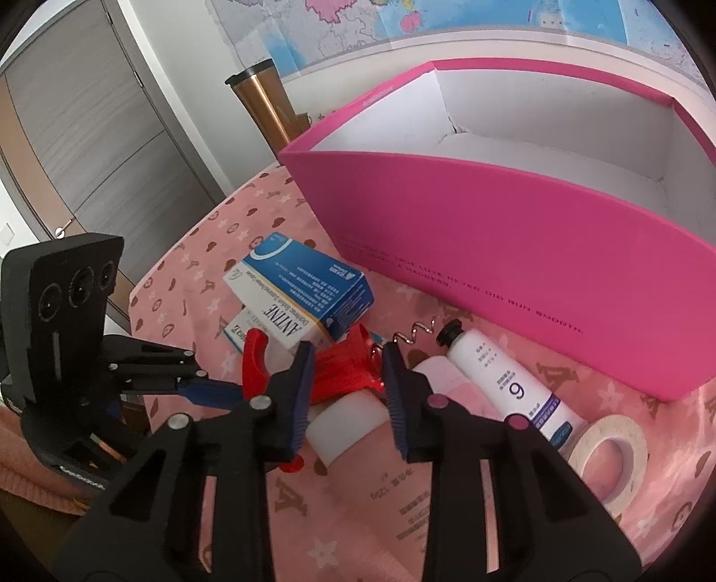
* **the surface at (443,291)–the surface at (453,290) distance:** 1.0 centimetres
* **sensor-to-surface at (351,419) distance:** 11.5 centimetres
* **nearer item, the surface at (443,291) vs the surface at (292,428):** The surface at (292,428)
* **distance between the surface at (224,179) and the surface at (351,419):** 147.7 centimetres
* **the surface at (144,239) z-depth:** 110.9 centimetres
